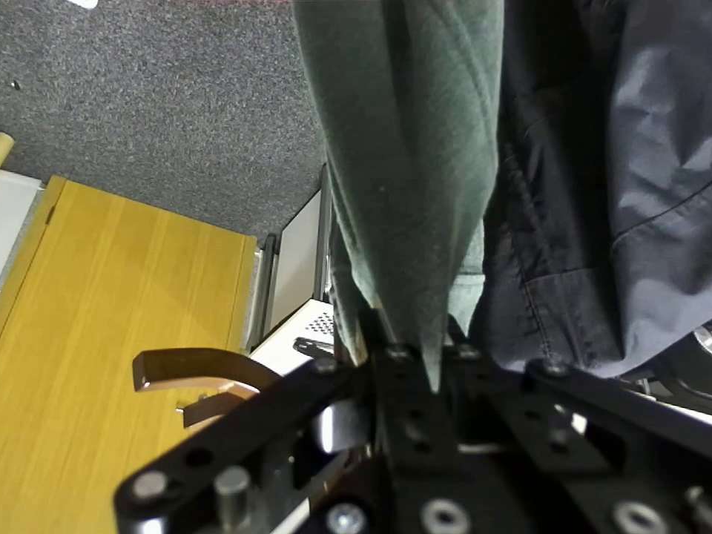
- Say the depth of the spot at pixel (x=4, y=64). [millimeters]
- The estimated depth of the spot at pixel (x=4, y=64) from the camera is 1822 mm.
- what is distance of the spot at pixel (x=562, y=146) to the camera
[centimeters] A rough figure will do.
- The camera is separated from the spot at pixel (x=562, y=146) by 33 cm.
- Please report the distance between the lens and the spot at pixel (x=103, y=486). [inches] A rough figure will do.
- From the viewpoint of this photo, the spot at pixel (x=103, y=486) is 70 in away.
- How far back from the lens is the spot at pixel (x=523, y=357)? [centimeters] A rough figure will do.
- The spot at pixel (x=523, y=357) is at a depth of 30 cm.
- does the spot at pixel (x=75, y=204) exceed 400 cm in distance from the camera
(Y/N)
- N
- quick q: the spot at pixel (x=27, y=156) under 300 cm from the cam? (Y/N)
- Y
